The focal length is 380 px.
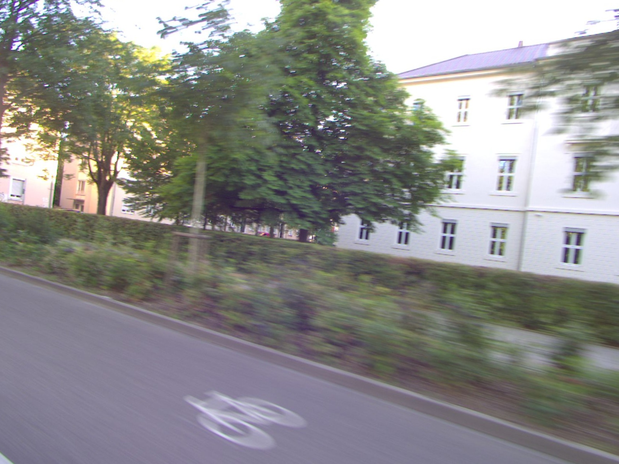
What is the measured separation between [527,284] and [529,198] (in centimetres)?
1626

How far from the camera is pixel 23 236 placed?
33.2 ft

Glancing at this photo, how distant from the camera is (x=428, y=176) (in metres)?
17.4

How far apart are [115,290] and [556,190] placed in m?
23.5

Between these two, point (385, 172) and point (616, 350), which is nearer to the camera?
point (616, 350)

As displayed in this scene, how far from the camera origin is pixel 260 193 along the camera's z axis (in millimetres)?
13750

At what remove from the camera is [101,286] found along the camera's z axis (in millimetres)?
7786

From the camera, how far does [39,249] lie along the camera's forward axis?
967cm

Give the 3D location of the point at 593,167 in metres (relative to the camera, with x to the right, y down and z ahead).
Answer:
(4.09, -0.89, 5.62)

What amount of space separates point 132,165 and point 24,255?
40.9 feet

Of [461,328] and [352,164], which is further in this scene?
[352,164]

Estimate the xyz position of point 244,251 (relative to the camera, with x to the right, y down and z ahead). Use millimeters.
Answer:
(-2266, 654, 13173)

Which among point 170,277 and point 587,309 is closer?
point 170,277

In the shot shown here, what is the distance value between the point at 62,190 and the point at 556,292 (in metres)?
55.9

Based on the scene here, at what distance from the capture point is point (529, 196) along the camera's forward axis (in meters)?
22.9

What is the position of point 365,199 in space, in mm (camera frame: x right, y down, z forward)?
(2290, -1293, 15857)

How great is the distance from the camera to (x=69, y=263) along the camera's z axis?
7751 millimetres

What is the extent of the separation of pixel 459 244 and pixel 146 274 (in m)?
22.1

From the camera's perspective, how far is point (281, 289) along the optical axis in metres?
6.41

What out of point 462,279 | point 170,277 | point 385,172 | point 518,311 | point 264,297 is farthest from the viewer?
point 385,172

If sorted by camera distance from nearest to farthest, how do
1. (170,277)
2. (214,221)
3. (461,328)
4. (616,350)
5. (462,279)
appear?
(461,328) < (170,277) < (616,350) < (462,279) < (214,221)

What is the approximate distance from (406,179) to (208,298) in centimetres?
1111

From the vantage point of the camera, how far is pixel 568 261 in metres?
21.8
